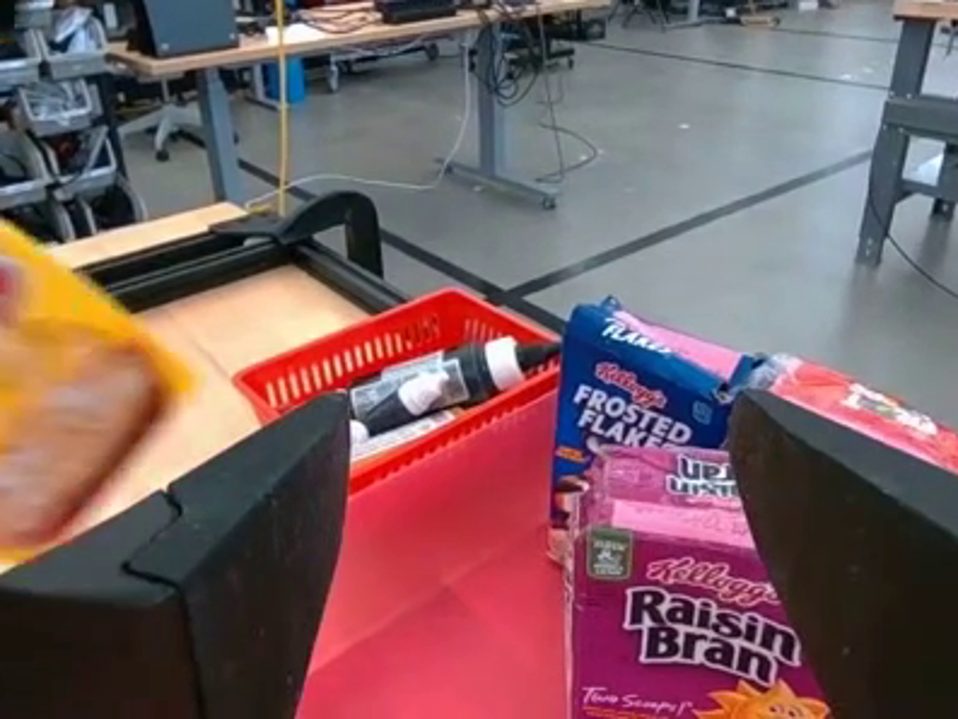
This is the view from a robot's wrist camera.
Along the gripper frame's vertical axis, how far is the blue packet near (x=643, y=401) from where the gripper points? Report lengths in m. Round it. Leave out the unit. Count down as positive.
0.08
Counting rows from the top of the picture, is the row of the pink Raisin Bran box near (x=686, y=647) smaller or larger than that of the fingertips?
larger
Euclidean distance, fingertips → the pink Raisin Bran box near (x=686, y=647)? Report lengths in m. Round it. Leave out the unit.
0.14
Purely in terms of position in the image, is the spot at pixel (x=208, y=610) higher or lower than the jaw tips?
lower
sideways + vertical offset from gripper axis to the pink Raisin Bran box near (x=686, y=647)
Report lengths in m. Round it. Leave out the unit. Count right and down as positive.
(0.05, 0.11)
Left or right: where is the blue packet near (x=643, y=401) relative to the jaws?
right
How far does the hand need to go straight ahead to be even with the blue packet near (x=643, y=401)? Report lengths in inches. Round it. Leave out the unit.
6
